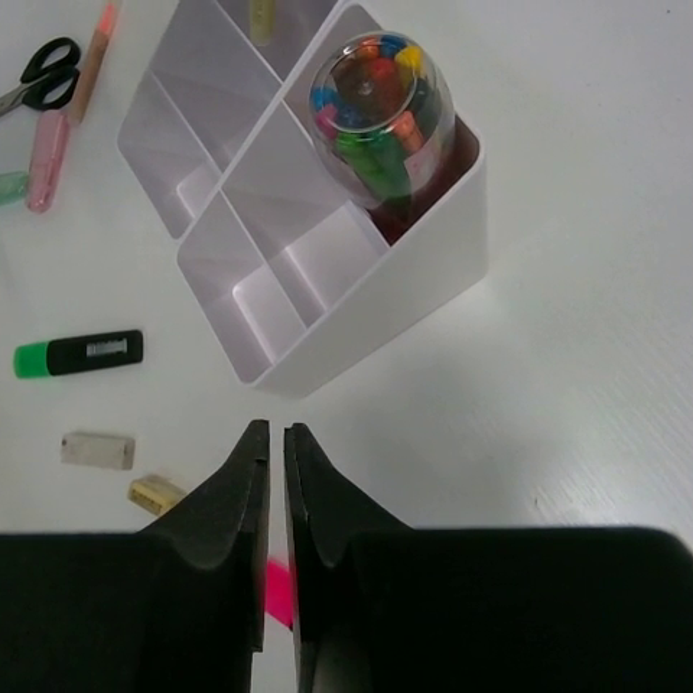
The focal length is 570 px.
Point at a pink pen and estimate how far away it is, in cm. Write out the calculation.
Location: (52, 133)
Endpoints: (39, 213), (56, 112)
Span in pixels = √((56 − 39)² + (213 − 112)²) = 102 px
Real span ≈ 8.6 cm
Depth = focal length × real span / span in pixels = 570 × 8.6 / 102 = 48.1 cm
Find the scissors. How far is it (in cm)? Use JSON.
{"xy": [42, 78], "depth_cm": 47.8}
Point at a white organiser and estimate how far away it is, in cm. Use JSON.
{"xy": [296, 280], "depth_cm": 36.4}
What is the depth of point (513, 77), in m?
0.339
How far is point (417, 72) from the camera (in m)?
0.180
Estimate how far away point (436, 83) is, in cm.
18.0
